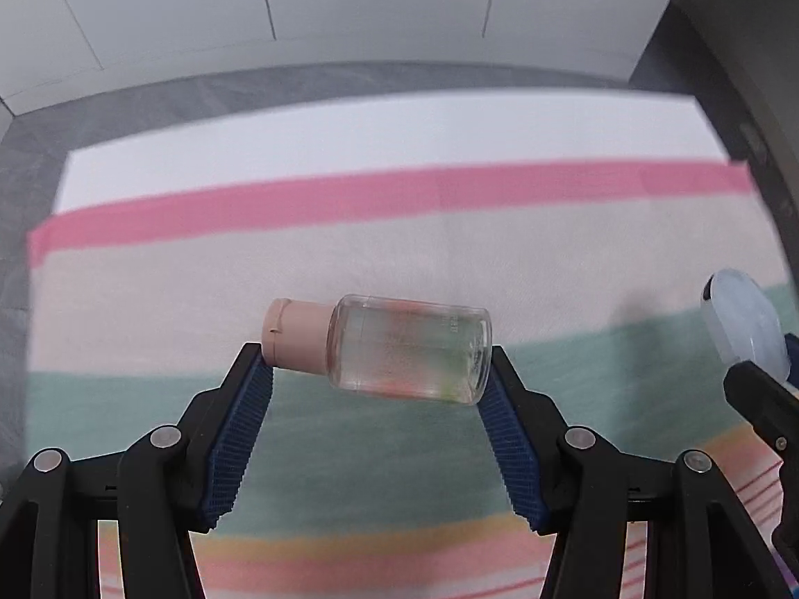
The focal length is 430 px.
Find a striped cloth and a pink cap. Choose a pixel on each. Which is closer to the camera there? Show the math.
Striped cloth: at (371, 549), depth: about 16.8 cm
Pink cap: at (297, 327), depth: about 11.5 cm
Compare the depths: 11.5 < 16.8
Closer to the camera: pink cap
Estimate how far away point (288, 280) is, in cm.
22.9
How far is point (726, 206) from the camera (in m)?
0.25
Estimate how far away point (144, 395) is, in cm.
20.0
